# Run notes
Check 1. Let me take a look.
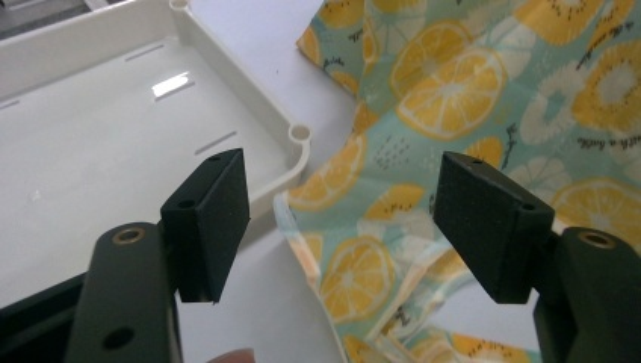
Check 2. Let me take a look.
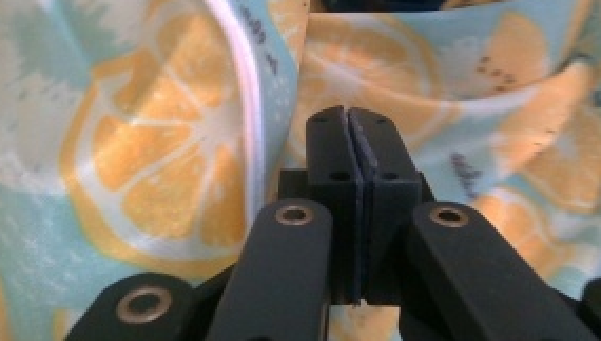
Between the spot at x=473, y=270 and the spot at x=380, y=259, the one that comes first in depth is the spot at x=473, y=270.
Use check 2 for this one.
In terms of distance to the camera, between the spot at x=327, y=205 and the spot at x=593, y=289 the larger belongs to the spot at x=327, y=205.
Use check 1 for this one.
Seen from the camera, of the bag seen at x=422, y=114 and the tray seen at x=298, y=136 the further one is the tray.
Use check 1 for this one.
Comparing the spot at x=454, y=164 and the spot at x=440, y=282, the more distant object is the spot at x=440, y=282.
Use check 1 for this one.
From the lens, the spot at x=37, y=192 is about 218 mm away.
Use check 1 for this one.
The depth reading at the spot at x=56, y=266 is 197 mm.
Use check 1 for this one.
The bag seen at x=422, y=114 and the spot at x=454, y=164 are 62 mm apart.
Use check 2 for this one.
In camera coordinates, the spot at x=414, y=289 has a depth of 78 mm.
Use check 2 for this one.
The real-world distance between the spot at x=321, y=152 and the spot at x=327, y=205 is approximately 14 mm.
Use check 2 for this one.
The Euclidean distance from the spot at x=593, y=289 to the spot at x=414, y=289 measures 27 mm.
